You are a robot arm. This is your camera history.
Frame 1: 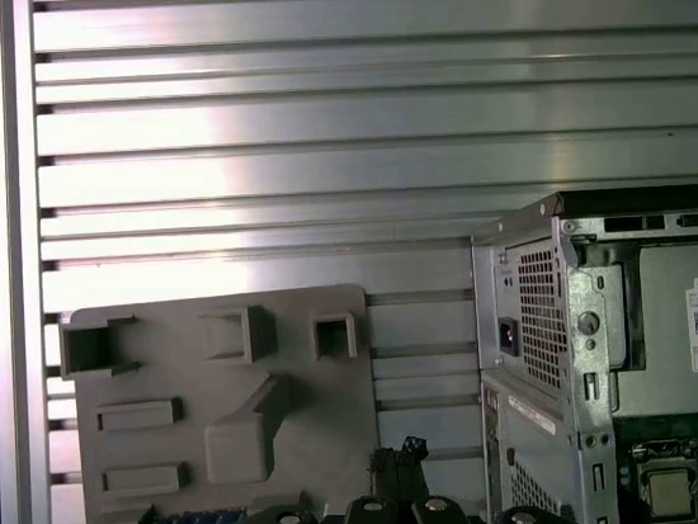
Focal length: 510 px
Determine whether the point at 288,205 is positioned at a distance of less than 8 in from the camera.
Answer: no
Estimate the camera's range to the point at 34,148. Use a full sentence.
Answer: Seen from the camera, the point at 34,148 lies at a depth of 15.3 in.
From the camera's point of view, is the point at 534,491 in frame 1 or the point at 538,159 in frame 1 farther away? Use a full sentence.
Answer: Between the point at 538,159 in frame 1 and the point at 534,491 in frame 1, the more distant from the lens is the point at 538,159 in frame 1.
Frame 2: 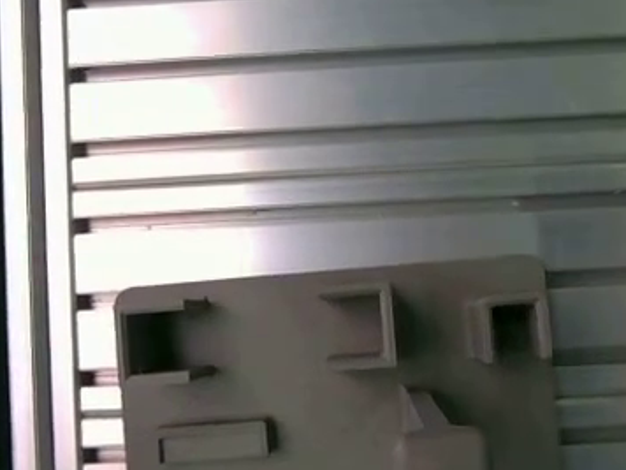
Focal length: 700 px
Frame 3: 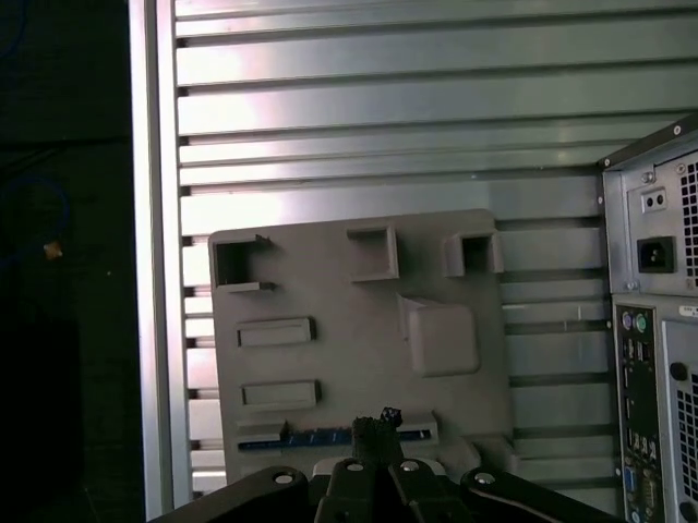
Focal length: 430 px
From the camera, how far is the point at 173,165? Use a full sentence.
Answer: The camera is separated from the point at 173,165 by 13.4 in.
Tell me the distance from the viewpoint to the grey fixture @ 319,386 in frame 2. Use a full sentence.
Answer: Looking through the camera, the grey fixture @ 319,386 in frame 2 is about 13.6 in away.
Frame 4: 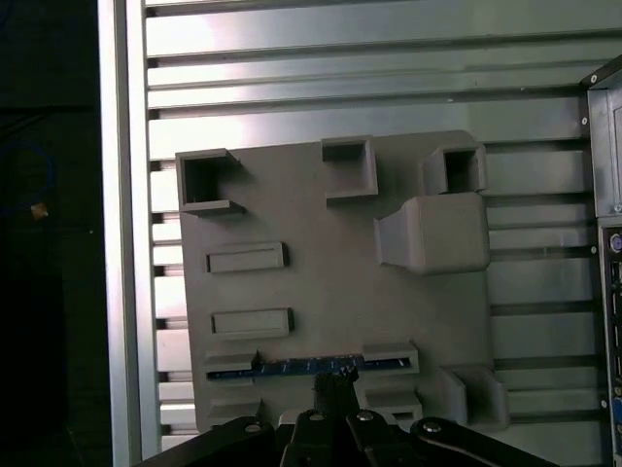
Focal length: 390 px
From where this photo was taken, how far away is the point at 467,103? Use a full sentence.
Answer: By my estimate, the point at 467,103 is 11.2 in from the camera.
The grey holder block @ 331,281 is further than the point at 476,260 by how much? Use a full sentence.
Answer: With the point at 476,260 set to zero depth, the grey holder block @ 331,281 sits at 5.5 in.
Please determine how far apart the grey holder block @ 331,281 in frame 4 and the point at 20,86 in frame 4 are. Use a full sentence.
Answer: The distance from the grey holder block @ 331,281 in frame 4 to the point at 20,86 in frame 4 is 53.6 in.
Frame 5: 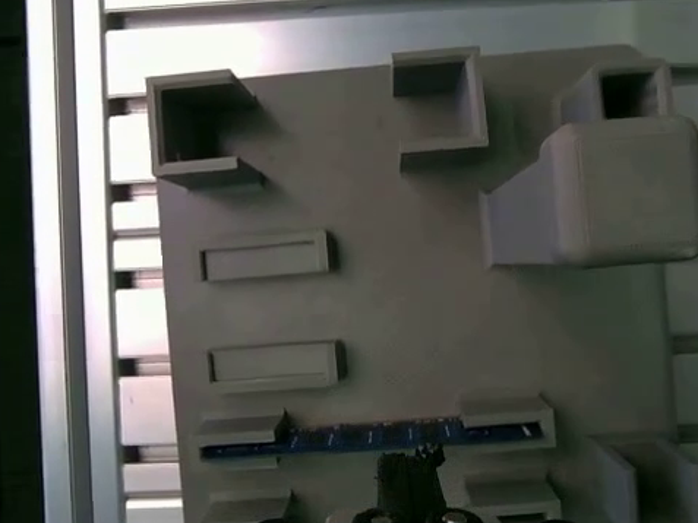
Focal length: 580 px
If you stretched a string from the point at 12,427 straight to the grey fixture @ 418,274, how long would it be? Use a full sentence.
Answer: Between the point at 12,427 and the grey fixture @ 418,274, the distance is 46.5 in.
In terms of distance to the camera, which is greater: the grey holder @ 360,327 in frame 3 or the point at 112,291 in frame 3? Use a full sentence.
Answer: Between the grey holder @ 360,327 in frame 3 and the point at 112,291 in frame 3, the greater distance from the camera belongs to the point at 112,291 in frame 3.
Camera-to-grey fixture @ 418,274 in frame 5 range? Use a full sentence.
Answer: The grey fixture @ 418,274 in frame 5 lies at roughly 9.9 in from the camera.
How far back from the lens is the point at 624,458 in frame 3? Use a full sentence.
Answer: The camera sees the point at 624,458 in frame 3 at a depth of 12.1 in.
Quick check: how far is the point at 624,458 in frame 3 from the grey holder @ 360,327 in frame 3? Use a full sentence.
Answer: The point at 624,458 in frame 3 and the grey holder @ 360,327 in frame 3 are 8.4 in apart.
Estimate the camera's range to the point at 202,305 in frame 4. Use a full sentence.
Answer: Along the camera's viewing axis, the point at 202,305 in frame 4 is 11.0 in out.
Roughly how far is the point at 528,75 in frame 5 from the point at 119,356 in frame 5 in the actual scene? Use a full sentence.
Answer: The point at 528,75 in frame 5 and the point at 119,356 in frame 5 are 8.8 in apart.
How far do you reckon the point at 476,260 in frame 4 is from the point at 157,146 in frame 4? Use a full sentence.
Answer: The point at 157,146 in frame 4 lies at a distance from the point at 476,260 in frame 4 of about 9.7 in.
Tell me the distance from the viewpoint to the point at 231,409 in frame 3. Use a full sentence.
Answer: The estimated depth of the point at 231,409 in frame 3 from the camera is 12.8 in.
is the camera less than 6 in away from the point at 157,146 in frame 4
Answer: no
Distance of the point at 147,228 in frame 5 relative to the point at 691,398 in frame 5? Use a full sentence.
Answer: The vector from the point at 691,398 in frame 5 to the point at 147,228 in frame 5 has a length of 10.1 in.
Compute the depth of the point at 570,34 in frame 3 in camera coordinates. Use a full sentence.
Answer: The point at 570,34 in frame 3 is at a depth of 13.0 in.
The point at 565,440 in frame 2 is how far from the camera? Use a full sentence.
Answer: The point at 565,440 in frame 2 is at a depth of 13.4 in.
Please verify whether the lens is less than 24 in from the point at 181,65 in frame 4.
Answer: yes
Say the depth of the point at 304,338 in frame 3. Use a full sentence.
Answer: The point at 304,338 in frame 3 appears at a camera distance of 12.4 in.
